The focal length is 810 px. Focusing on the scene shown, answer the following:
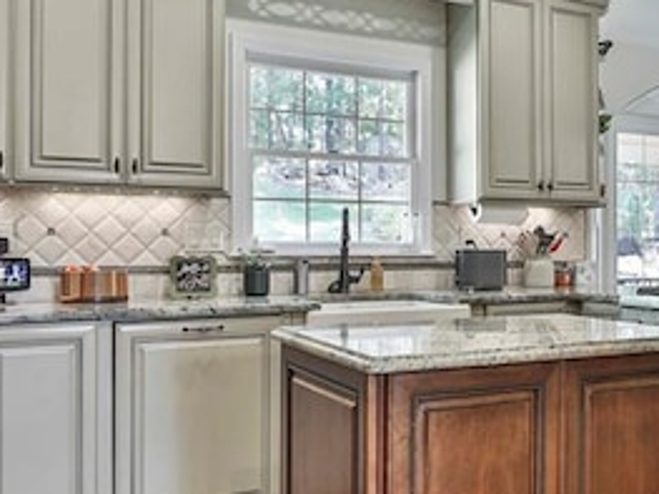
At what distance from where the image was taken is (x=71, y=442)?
308 cm

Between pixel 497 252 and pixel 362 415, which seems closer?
pixel 362 415

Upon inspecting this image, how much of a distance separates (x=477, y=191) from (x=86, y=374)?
2.05 meters

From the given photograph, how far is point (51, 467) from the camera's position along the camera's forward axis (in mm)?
3060

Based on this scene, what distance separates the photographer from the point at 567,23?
14.1ft

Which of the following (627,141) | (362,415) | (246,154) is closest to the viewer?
(362,415)

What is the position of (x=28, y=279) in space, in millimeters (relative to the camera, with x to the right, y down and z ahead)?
(-1185, 136, 3528)

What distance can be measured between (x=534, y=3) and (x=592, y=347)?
286 centimetres

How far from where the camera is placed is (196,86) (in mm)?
3558

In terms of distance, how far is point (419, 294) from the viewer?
4055mm

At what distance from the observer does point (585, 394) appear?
1.87 meters

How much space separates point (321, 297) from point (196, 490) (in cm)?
108

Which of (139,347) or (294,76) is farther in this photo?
(294,76)

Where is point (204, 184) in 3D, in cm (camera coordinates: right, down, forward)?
(-51, -26, 357)

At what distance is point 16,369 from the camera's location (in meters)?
3.01

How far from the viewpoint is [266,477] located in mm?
3340

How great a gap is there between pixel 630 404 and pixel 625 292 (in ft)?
5.96

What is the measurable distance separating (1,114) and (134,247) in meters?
0.78

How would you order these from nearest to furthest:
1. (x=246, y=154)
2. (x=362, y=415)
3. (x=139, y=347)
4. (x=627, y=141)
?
(x=362, y=415) → (x=139, y=347) → (x=246, y=154) → (x=627, y=141)

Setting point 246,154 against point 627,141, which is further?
point 627,141

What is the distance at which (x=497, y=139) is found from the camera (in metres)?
4.14

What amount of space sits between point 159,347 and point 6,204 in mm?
951

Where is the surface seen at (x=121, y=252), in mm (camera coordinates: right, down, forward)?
(-879, 25, 3740)
